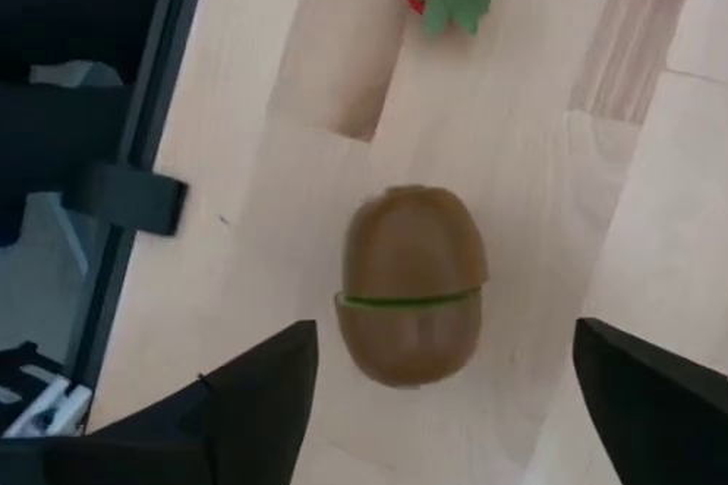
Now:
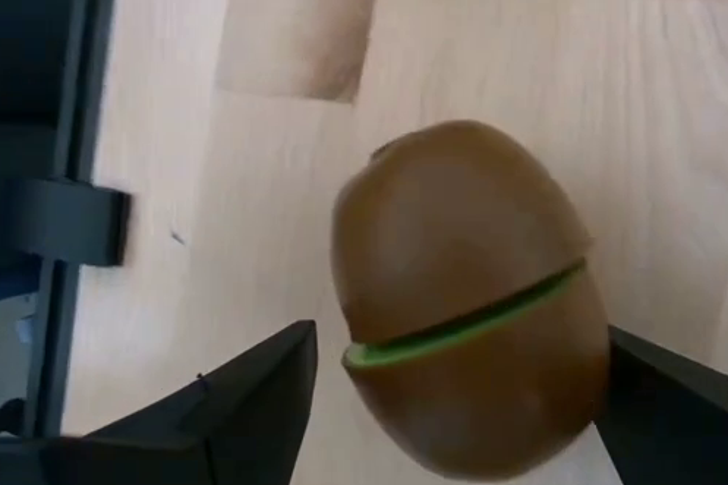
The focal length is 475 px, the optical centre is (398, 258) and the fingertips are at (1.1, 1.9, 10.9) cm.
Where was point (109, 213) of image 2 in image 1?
[171, 195]
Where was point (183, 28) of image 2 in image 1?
[246, 63]
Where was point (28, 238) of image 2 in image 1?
[90, 204]
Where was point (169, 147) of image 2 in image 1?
[223, 152]
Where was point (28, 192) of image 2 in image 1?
[93, 171]
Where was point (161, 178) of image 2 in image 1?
[215, 174]
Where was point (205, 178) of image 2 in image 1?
[252, 179]
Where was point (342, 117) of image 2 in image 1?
[360, 152]
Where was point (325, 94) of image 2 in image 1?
[350, 133]
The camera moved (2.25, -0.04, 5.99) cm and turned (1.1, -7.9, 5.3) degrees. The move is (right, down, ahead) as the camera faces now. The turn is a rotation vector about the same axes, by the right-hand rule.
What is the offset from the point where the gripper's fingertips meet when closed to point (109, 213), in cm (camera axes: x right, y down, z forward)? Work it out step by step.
Match in image 1: (171, 195)
Lens distortion: small
With the camera's turn undone = (171, 195) rotated by (-1.1, 7.9, -5.3) degrees = (243, 225)
Disparity in x = 243 - 109 = 134 px
Pixels from centre = 243 - 398 = -155 px
Depth = (focal length * move right - pixels from centre * move ahead) / disparity = (475 * 2.25 - (-155) * 5.99) / 134 = (1068.75 - (-928.45)) / 134 = 1997.2 / 134 = 14.9 cm
Right of the camera = (x - centre x) * depth / focal length = (109 - 398) * 14.9 / 475 = -9.1 cm
Down from the camera = (y - centre y) * depth / focal length = (213 - 258) * 14.9 / 475 = -1.4 cm
From the fingertips = (right, down, depth) - fingertips = (-9.1, -1.4, 14.9) - (1.1, 1.9, 10.9) = (-10.2, -3.3, 4.0) cm
Would closing now pinch that exact spot? no
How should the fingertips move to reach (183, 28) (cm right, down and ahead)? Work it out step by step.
Match in image 1: (246, 63)
Lens distortion: small
With the camera's turn undone = (246, 63) rotated by (-1.1, 7.9, -5.3) degrees = (300, 92)
Disparity in x = 300 - 183 = 117 px
Pixels from centre = 300 - 398 = -98 px
Depth = (focal length * move right - pixels from centre * move ahead) / disparity = (475 * 2.25 - (-98) * 5.99) / 117 = (1068.75 - (-587.02)) / 117 = 1655.77 / 117 = 14.2 cm
Right of the camera = (x - centre x) * depth / focal length = (183 - 398) * 14.2 / 475 = -6.4 cm
Down from the camera = (y - centre y) * depth / focal length = (28 - 258) * 14.2 / 475 = -6.9 cm
From the fingertips = (right, down, depth) - fingertips = (-6.4, -6.9, 14.2) - (1.1, 1.9, 10.9) = (-7.5, -8.8, 3.3) cm
Would closing now pinch that exact spot? no
